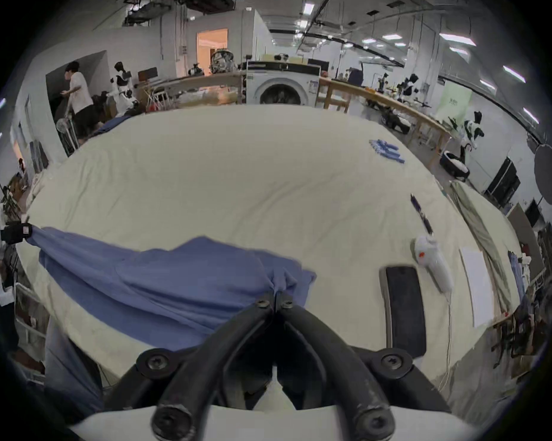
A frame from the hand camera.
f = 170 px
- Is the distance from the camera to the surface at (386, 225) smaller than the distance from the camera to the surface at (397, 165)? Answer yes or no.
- Yes
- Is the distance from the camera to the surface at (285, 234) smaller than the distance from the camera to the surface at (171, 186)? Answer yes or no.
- Yes
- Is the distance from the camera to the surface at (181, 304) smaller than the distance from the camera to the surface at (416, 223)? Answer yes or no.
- Yes
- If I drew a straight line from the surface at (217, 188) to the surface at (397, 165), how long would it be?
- The direct distance between the surface at (217, 188) and the surface at (397, 165) works out to 0.590 metres.
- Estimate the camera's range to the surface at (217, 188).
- The image puts the surface at (217, 188) at a depth of 0.333 metres.
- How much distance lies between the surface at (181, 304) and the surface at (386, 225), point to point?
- distance from the surface at (181, 304) to the surface at (386, 225) is roughly 0.365 metres
